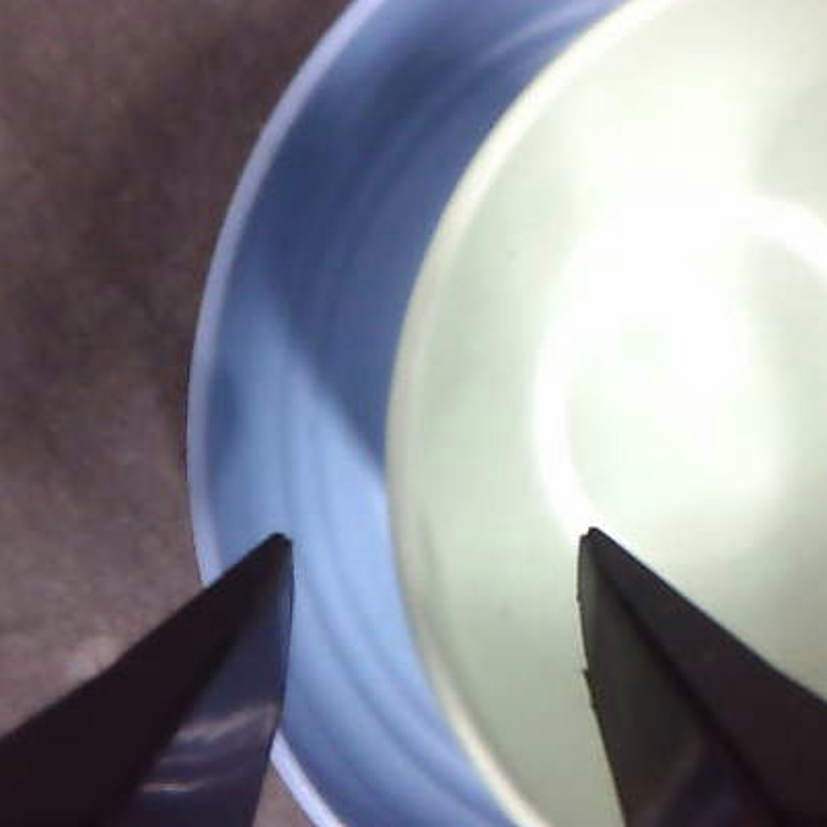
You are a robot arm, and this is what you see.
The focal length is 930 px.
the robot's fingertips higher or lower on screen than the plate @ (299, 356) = Lower.
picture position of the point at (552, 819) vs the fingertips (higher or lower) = Lower.
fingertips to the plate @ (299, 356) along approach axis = 4.0 centimeters.
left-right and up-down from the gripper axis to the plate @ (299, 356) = 2.4 centimeters to the left and 1.3 centimeters up.
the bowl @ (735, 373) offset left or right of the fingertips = 5.6 centimeters to the right.
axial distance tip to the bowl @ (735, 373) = 6.2 centimeters.
